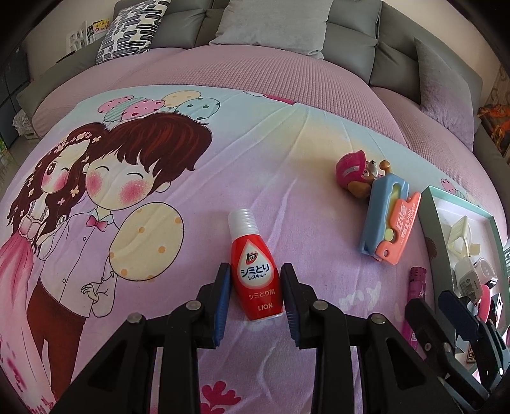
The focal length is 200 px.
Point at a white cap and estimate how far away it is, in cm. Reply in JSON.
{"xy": [241, 220], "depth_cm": 13.1}
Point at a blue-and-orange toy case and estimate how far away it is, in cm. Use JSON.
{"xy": [392, 213], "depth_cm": 12.7}
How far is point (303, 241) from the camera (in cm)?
14.2
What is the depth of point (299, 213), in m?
0.152
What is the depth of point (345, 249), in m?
0.142
